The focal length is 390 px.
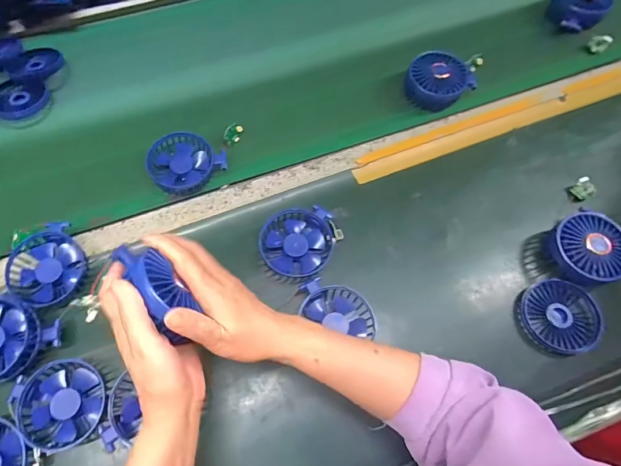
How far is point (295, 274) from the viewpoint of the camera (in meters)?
0.480

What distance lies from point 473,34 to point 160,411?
73.4 centimetres

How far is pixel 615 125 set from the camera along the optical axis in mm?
668

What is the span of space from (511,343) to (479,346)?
0.035 m

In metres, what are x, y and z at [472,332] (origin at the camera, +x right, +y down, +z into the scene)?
(0.205, 0.129, 0.516)

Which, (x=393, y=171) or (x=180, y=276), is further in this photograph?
(x=393, y=171)

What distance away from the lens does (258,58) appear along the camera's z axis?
0.661m

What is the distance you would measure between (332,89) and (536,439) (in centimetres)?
52.7

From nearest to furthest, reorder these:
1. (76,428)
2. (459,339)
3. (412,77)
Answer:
(76,428), (459,339), (412,77)

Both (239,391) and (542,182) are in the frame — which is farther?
(542,182)

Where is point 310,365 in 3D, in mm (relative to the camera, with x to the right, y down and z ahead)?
(-1, 121, 351)

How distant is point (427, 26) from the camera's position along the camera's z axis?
654mm

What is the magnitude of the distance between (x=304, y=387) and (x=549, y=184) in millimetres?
418

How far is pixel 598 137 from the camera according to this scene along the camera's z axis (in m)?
0.682

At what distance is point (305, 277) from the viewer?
0.480 metres

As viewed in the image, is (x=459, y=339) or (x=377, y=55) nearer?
(x=459, y=339)

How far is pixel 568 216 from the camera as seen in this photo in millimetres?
534

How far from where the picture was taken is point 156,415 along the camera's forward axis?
28.9cm

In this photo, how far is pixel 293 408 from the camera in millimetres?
431

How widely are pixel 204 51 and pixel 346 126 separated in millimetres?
274

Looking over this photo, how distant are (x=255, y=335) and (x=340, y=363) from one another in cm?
8.4

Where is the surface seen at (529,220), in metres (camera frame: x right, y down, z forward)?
(0.288, -0.016, 0.549)

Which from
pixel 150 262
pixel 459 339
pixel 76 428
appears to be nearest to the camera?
pixel 150 262
